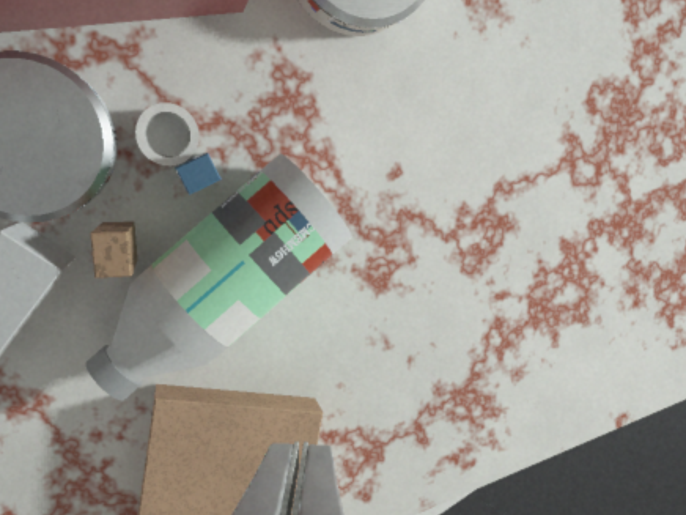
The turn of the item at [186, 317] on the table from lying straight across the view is 40°.
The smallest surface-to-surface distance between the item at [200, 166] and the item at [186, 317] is 1 cm.
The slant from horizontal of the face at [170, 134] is 0°.
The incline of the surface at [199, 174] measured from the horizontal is 0°.
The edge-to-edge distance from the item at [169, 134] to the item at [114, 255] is 4 cm.
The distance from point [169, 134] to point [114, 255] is 8 cm.
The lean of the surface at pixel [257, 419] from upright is 90°.
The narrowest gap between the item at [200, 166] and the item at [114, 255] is 4 cm.
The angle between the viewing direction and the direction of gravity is 17°.
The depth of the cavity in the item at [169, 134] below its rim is 2 cm.
